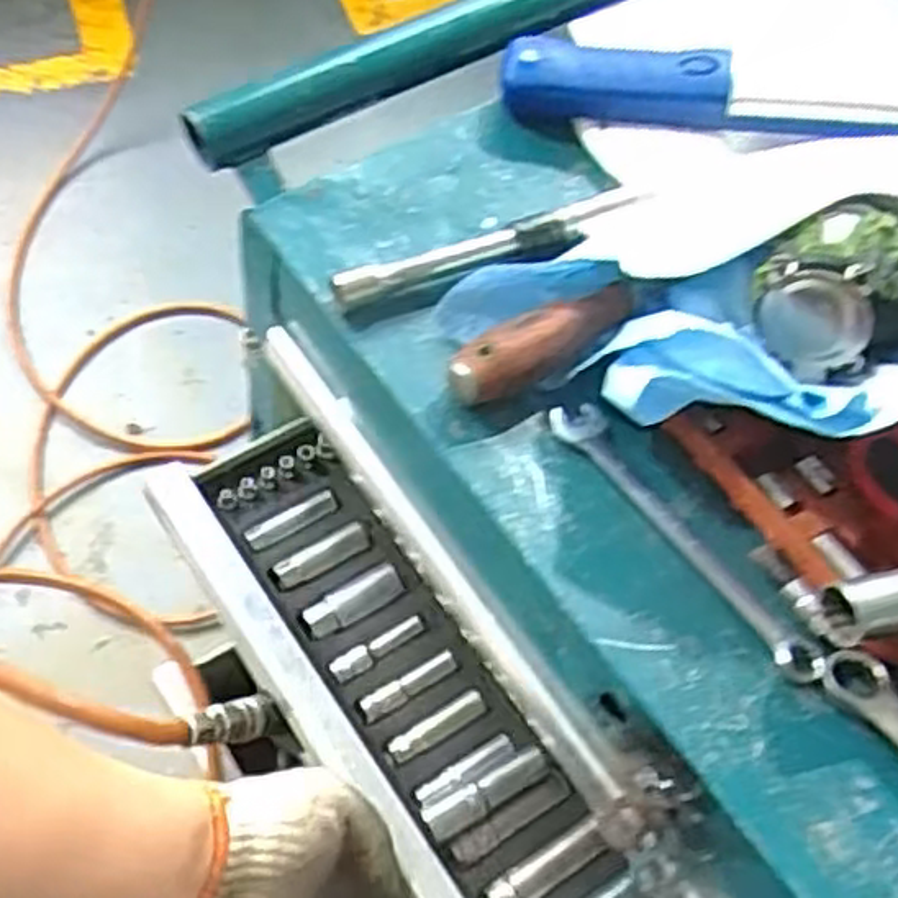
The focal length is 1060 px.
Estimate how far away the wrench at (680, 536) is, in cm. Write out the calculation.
Opposite edges: (559, 407), (822, 679)
True span across the line of sight ≈ 17.9 cm
Span in pixels = sqrt((822 - 559)^2 + (679 - 407)^2) = 378 px
Depth = focal length * true span / span in pixels = 1060 * 17.9 / 378 = 50.2 cm
